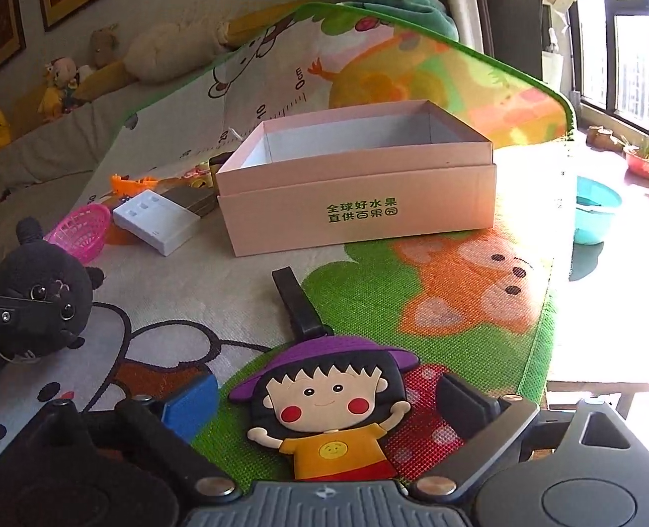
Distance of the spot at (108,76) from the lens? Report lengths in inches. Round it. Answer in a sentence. From the viewpoint of this photo, the spot at (108,76) is 47 in away.
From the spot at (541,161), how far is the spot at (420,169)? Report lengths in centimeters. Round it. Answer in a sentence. The distance of the spot at (541,161) from the spot at (420,169) is about 19 cm.
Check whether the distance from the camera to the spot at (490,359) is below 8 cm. No.
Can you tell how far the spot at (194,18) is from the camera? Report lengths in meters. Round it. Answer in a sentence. From the viewpoint of this photo, the spot at (194,18) is 1.21 m away.
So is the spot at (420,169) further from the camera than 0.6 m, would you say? No.
